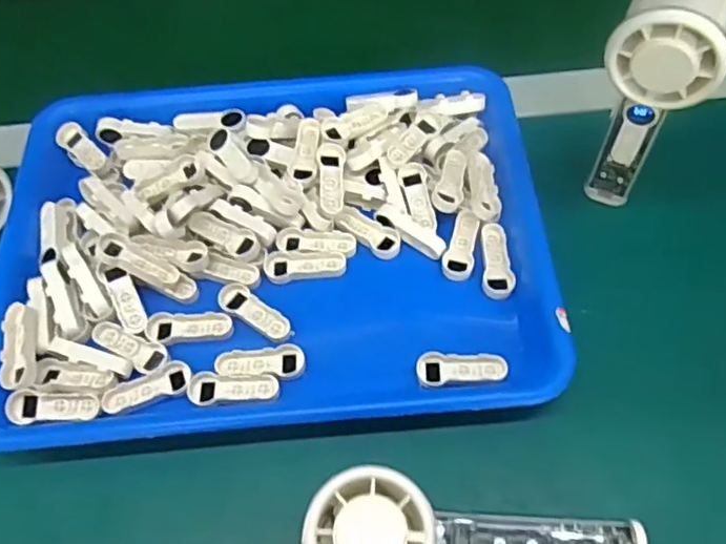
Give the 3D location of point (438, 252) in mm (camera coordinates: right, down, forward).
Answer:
(48, -12, 400)

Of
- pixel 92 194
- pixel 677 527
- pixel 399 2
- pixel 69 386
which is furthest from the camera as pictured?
pixel 399 2

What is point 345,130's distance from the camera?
43.7 cm

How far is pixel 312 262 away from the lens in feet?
1.338

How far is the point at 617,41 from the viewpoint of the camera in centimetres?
31.8

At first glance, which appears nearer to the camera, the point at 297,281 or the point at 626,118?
the point at 626,118

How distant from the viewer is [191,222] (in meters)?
0.418

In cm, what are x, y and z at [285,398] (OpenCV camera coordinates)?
(-4.4, 7.2, 36.5)

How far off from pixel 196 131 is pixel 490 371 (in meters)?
0.266

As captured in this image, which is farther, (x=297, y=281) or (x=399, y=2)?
(x=399, y=2)

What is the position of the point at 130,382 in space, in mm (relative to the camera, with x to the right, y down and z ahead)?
(-134, 64, 374)

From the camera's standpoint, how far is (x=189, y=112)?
46.7 cm

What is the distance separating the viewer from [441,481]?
34.4cm

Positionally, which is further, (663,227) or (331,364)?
(663,227)

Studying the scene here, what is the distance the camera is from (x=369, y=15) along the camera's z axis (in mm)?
790

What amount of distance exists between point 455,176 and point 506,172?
0.036m

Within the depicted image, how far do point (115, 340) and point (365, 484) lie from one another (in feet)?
0.619

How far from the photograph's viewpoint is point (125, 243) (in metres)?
0.398

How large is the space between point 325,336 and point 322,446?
0.065m

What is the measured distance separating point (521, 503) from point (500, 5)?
25.54 inches

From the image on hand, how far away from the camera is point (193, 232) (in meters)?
0.415

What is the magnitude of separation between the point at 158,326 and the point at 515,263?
223 mm

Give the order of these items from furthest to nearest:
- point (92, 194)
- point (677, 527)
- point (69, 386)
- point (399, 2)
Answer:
point (399, 2) → point (92, 194) → point (69, 386) → point (677, 527)
